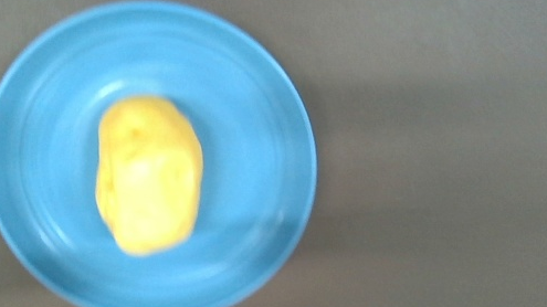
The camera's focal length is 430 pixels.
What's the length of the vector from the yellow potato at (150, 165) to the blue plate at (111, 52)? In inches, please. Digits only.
3.0
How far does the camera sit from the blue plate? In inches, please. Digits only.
9.7
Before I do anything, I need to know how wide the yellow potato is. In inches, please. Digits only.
2.2
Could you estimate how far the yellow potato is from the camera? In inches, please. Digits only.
8.9
